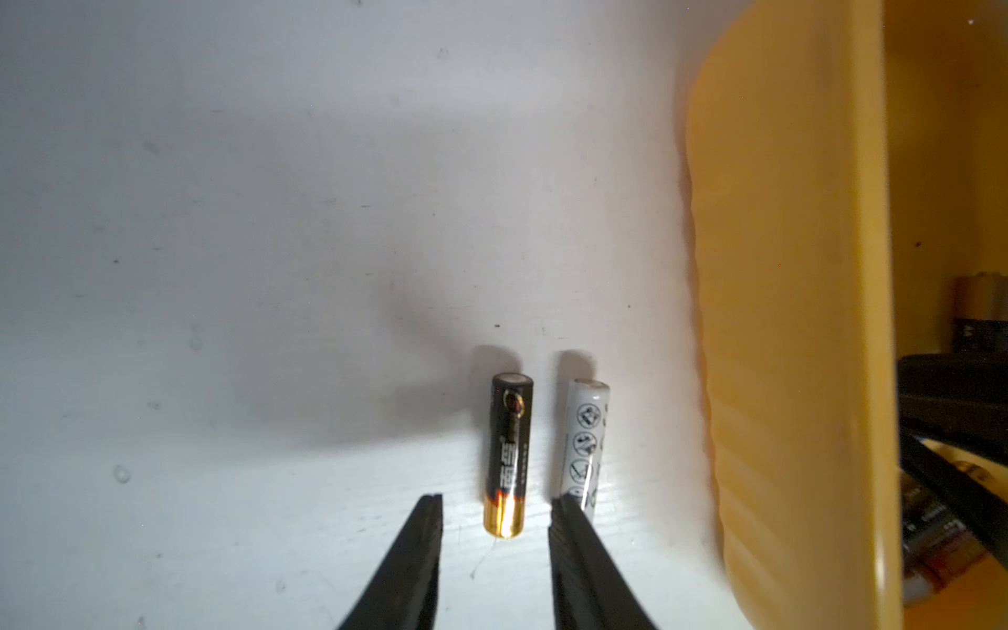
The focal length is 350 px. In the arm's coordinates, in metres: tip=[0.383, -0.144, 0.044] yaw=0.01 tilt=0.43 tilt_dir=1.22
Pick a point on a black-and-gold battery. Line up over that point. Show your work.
Black-and-gold battery: at (506, 464)
Where the gripper would land: (489, 468)
Offset right in the picture ≈ 0.006 m
Offset up in the picture ≈ 0.002 m
Picture right, in the arm's axes = (cos(yaw), sin(yaw)) = (cos(0.01), sin(0.01)) = (1.000, 0.010)
Picture up, in the arm's axes = (-sin(yaw), cos(yaw)) = (-0.010, 1.000)
Move = offset right × picture right + offset up × picture up = 0.006 × (1.000, 0.010) + 0.002 × (-0.010, 1.000) = (0.006, 0.002) m
Goal = tip + move = (0.383, -0.144) + (0.006, 0.002) = (0.389, -0.142) m
Length of the move = √(0.006² + 0.002²) = 0.006 m
Already lined up (within 0.02 m)? 0.006 < 0.02, so yes
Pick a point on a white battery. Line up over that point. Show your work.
White battery: at (586, 436)
Where the gripper would land: (489, 468)
Offset right in the picture ≈ 0.032 m
Offset up in the picture ≈ 0.010 m
Picture right, in the arm's axes = (cos(yaw), sin(yaw)) = (cos(0.01), sin(0.01)) = (1.000, 0.010)
Picture up, in the arm's axes = (-sin(yaw), cos(yaw)) = (-0.010, 1.000)
Move = offset right × picture right + offset up × picture up = 0.032 × (1.000, 0.010) + 0.010 × (-0.010, 1.000) = (0.032, 0.010) m
Goal = tip + move = (0.383, -0.144) + (0.032, 0.010) = (0.415, -0.134) m
Length of the move = √(0.032² + 0.010²) = 0.034 m
Already lined up (within 0.02 m)? 0.034 ≥ 0.02, so no
